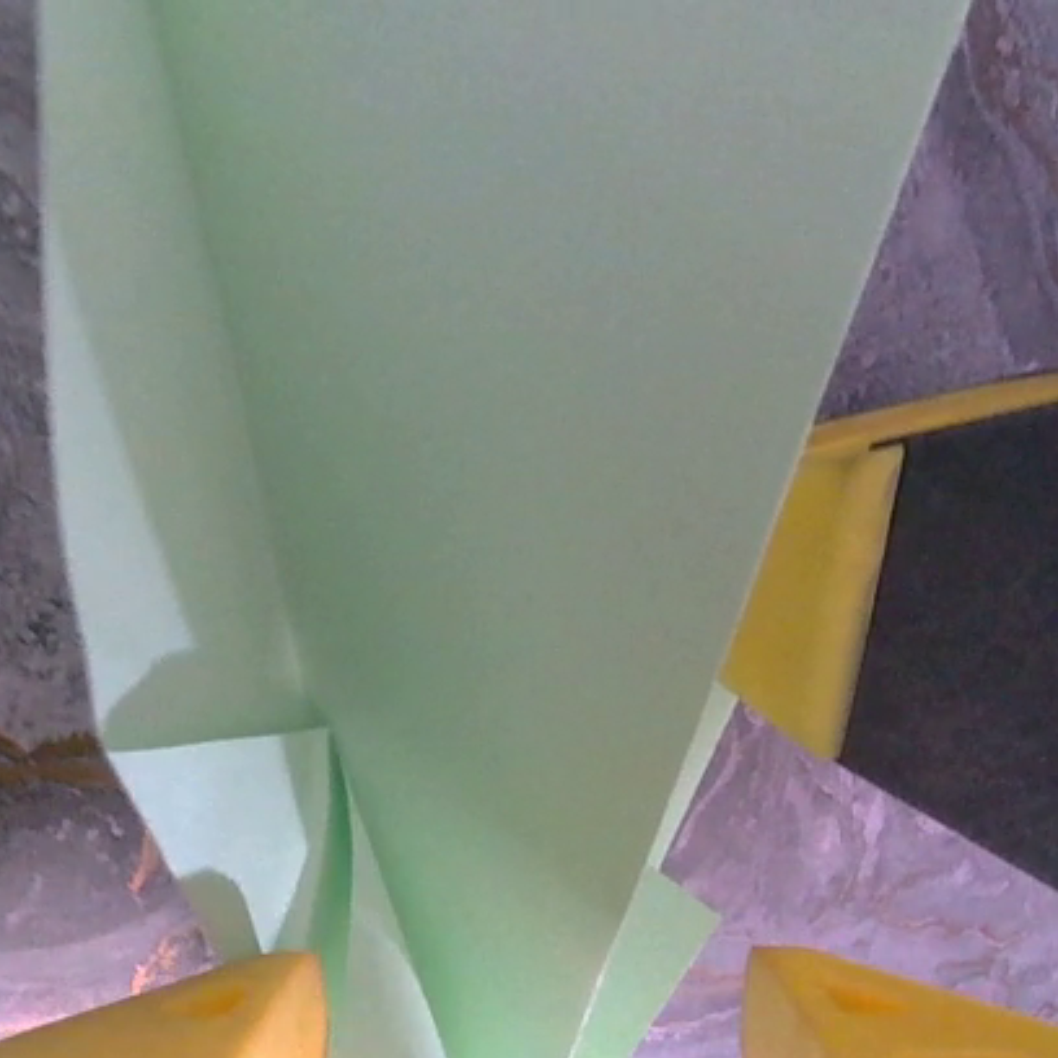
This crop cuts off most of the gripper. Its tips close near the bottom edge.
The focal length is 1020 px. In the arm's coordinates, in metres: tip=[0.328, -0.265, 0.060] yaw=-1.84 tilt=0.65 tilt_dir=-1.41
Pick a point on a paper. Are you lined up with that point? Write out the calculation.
Paper: at (447, 304)
Spot straight below the gripper: (438, 931)
Error right in the image ~ -0.007 m
Error up in the image ~ 0.061 m
Image right, in the arm's axes = (cos(yaw), sin(yaw)) = (cos(-1.84), sin(-1.84)) = (-0.266, -0.964)
Image up, in the arm's axes = (-sin(yaw), cos(yaw)) = (0.964, -0.266)
Move = error right * image right + error up * image up = -0.007 * (-0.266, -0.964) + 0.061 * (0.964, -0.266) = (0.061, -0.009) m
Target = tip + move = (0.328, -0.265) + (0.061, -0.009) = (0.389, -0.274) m
Length of the move = sqrt(0.061**2 + (-0.009)**2) = 0.062 m
Lined up (within 0.02 m)? 0.062 >= 0.02, so no
